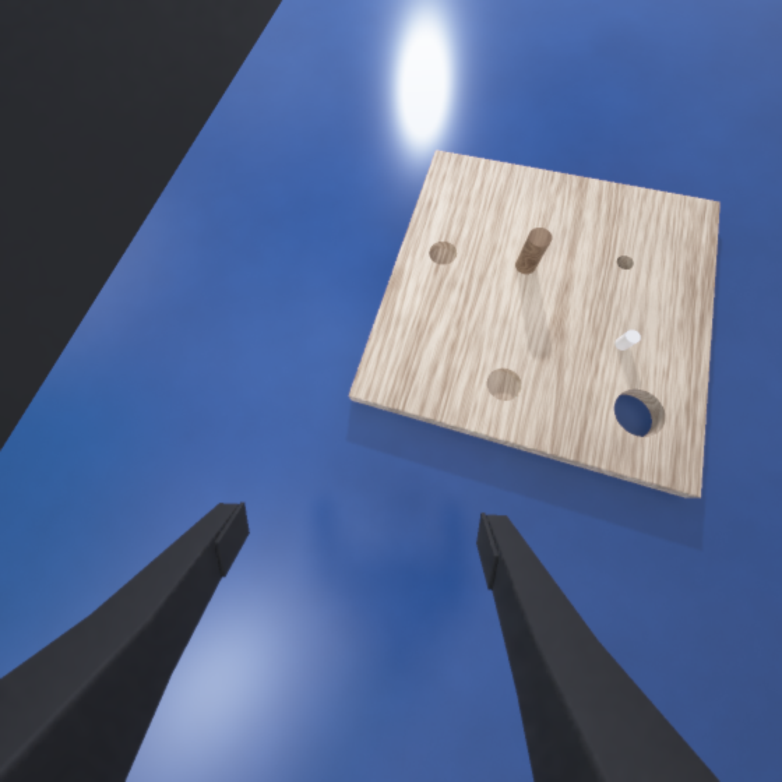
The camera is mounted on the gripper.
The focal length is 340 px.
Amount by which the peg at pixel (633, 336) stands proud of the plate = 0.009 m
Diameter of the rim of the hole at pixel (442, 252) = 0.015 m
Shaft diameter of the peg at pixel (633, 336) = 0.006 m
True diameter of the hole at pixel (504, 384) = 0.017 m
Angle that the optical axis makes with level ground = 73 degrees
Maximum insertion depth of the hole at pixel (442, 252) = 0.006 m
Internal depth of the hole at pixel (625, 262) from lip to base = 0.008 m
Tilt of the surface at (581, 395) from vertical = 90 degrees
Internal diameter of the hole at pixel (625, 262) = 0.009 m
